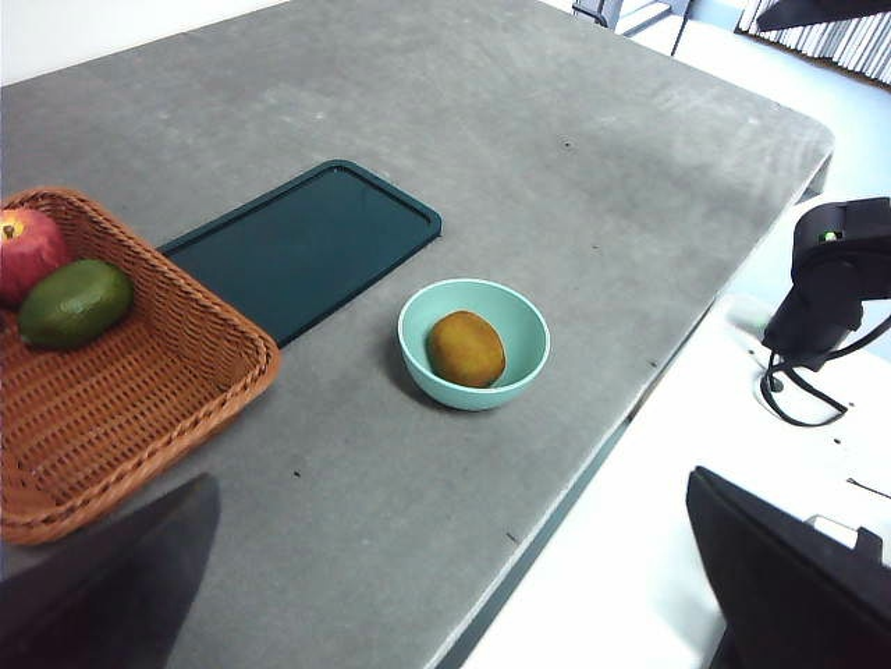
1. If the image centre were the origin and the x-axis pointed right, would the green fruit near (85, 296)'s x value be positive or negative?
negative
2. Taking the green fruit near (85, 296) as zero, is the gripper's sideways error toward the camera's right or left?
right
